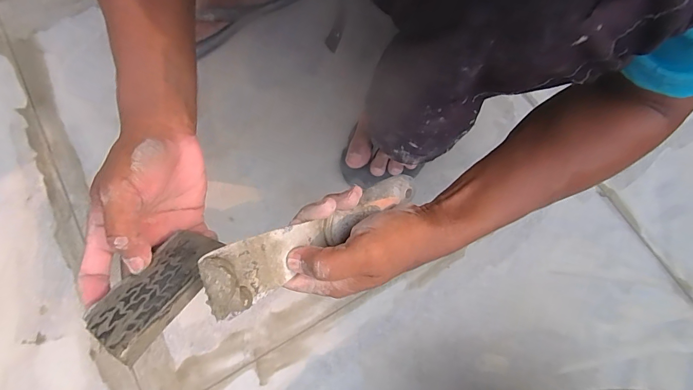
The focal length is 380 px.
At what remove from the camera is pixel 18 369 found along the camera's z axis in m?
0.413

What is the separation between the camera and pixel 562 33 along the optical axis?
0.146m

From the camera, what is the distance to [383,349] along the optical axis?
0.424 meters

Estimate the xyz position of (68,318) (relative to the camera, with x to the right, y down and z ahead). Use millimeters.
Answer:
(-318, 142, 432)

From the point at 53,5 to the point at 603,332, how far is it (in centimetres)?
86.3

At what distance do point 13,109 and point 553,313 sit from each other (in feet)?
2.406

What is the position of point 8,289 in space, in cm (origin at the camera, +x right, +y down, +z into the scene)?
(-39.1, 11.0, 43.9)

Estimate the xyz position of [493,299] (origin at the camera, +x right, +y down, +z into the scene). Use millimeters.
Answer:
(169, 120, 436)

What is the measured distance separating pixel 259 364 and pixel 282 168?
0.233m

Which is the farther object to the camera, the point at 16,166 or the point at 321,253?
the point at 16,166

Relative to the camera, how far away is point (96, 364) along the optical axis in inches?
16.45

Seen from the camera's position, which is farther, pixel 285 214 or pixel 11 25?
pixel 11 25

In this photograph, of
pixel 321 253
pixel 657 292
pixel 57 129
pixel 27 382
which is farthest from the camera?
pixel 57 129

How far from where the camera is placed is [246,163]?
1.585 feet

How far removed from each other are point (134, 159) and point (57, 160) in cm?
32.3

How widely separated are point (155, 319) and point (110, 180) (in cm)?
9.7

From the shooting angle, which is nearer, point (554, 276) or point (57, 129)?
point (554, 276)

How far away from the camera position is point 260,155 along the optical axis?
48.9 cm

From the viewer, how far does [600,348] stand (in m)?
0.435

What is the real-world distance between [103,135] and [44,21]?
8.38 inches

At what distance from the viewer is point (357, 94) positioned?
19.71 inches

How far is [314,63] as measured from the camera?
1.721ft

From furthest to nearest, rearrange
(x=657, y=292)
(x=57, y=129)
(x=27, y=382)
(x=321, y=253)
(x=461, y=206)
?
(x=57, y=129), (x=657, y=292), (x=27, y=382), (x=461, y=206), (x=321, y=253)
